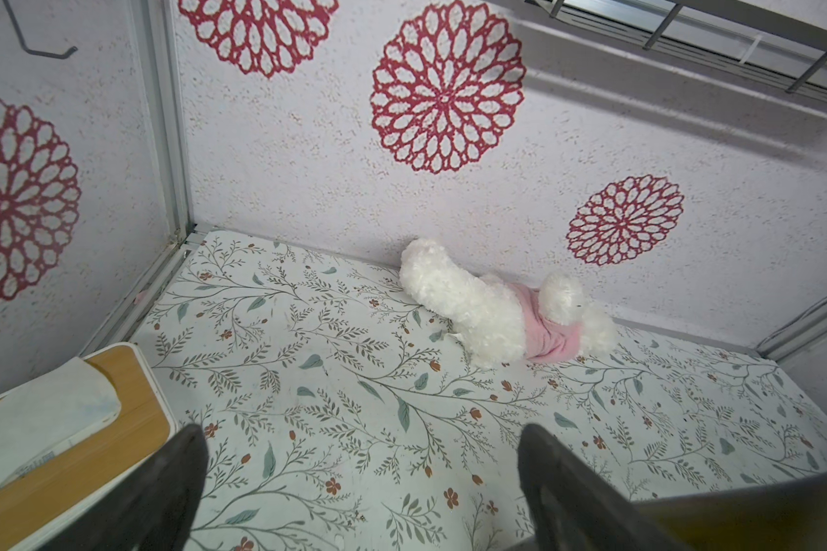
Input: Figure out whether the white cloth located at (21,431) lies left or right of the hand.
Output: Left
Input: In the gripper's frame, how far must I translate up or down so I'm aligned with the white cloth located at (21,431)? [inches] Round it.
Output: Down 5 inches
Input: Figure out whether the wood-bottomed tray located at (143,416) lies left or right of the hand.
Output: Left
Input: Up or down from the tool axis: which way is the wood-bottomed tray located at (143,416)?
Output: Down
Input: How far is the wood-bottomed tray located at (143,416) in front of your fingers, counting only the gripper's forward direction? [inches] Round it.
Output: 5 inches
